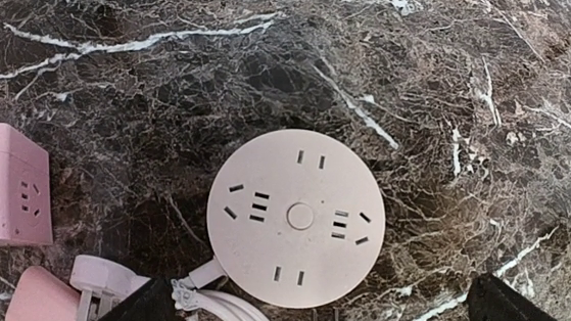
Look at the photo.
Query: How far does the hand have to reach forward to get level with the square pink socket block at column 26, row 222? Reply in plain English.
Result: 36 millimeters ahead.
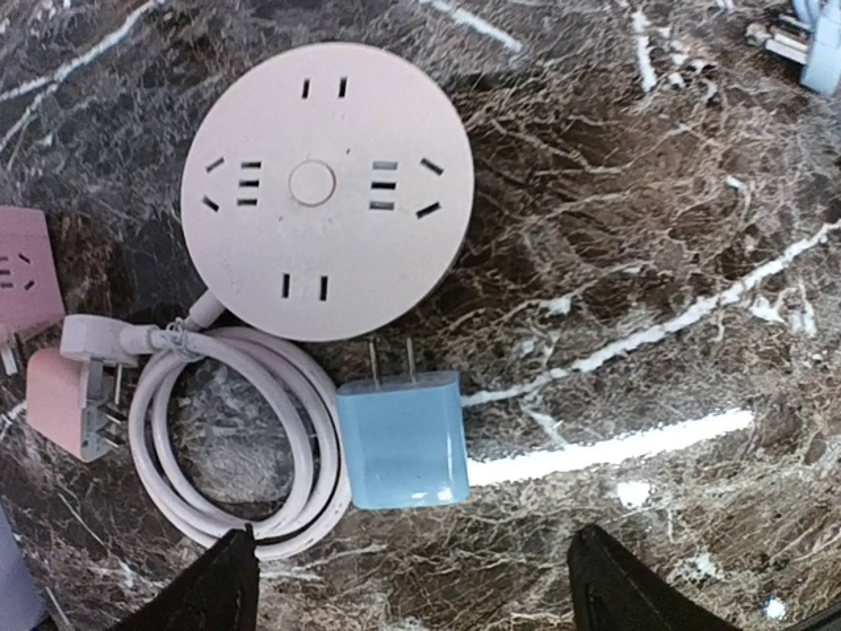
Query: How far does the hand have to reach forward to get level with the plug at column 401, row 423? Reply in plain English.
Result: 54 millimeters ahead.
